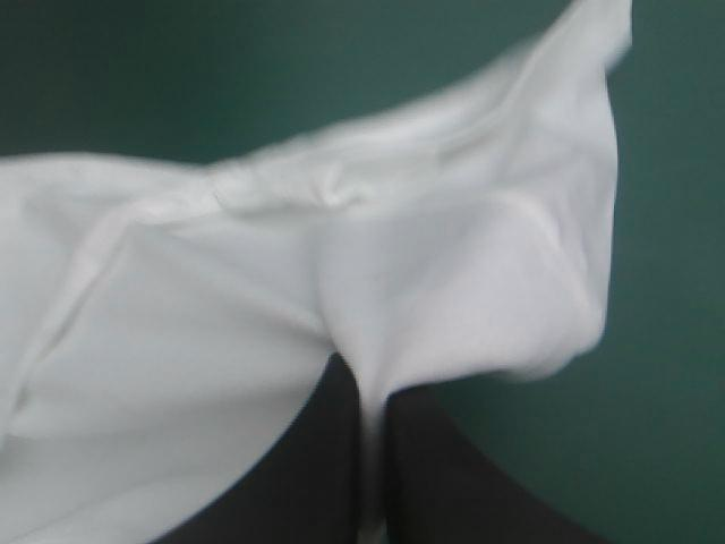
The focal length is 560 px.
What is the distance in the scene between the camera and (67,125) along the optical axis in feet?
1.01

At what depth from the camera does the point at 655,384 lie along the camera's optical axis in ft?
0.88

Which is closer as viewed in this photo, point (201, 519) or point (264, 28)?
point (201, 519)

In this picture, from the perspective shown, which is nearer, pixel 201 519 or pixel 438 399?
pixel 201 519

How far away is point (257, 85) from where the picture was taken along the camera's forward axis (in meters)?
0.30

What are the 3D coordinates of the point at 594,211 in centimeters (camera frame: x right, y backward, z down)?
(11.1, -26.8, -1.6)

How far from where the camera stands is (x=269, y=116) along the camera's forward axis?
29.5 cm

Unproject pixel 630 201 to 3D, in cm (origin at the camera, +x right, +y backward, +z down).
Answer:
(13.0, -27.3, -2.2)

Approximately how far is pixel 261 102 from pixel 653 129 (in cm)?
19.6

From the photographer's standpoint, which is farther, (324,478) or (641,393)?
(641,393)

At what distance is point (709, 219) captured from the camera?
0.880ft

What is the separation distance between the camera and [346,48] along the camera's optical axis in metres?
0.29

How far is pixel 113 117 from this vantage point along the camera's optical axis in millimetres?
304

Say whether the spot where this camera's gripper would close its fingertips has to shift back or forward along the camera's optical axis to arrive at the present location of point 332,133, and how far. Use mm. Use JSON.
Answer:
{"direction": "forward", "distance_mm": 168}

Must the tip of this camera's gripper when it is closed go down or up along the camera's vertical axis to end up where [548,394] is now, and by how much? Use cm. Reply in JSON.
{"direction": "down", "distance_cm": 4.0}

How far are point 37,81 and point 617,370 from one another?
33.8 cm

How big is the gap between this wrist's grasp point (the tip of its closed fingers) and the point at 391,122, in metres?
0.19

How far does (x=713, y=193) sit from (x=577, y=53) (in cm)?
9.3

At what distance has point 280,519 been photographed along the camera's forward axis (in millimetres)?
63

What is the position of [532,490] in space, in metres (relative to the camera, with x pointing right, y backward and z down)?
(0.082, -0.269, 0.117)

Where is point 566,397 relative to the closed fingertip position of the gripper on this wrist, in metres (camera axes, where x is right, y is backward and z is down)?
(0.097, -0.149, 0.041)

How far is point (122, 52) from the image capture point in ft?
1.00

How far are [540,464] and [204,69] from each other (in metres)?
0.26

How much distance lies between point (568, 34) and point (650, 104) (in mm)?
53
